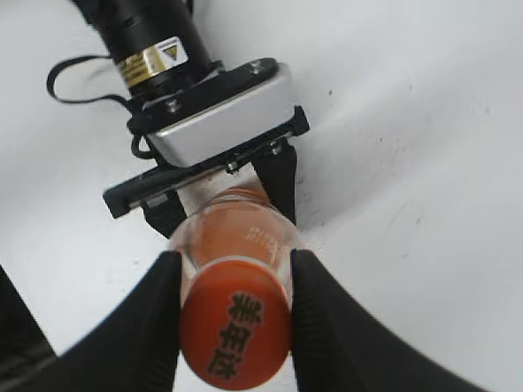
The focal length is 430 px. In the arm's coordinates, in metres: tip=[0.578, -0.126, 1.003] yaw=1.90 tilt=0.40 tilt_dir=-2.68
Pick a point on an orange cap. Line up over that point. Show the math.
Orange cap: at (235, 323)
Going straight down, the gripper lands at: (237, 287)
Error right in the picture ≈ 0.001 m
Error up in the picture ≈ -0.004 m
Picture right, in the arm's axes = (cos(yaw), sin(yaw)) = (cos(1.90), sin(1.90)) = (-0.323, 0.946)
Picture up, in the arm's axes = (-sin(yaw), cos(yaw)) = (-0.946, -0.323)
Move = error right × picture right + error up × picture up = 0.001 × (-0.323, 0.946) + (-0.004) × (-0.946, -0.323) = (0.003, 0.002) m
Goal = tip + move = (0.578, -0.126) + (0.003, 0.002) = (0.581, -0.124) m
Length of the move = √(0.003² + 0.002²) = 0.004 m
Lined up to begin with (within 0.02 m)? 0.004 < 0.02, so yes
